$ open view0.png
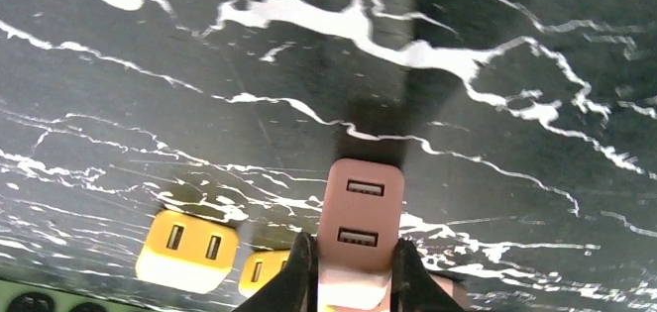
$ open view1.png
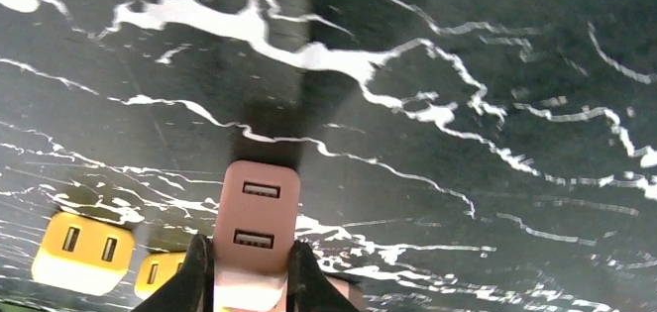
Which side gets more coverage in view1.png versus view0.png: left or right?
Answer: right
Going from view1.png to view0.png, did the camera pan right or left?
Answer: left
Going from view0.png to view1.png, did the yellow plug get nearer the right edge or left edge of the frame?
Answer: left edge
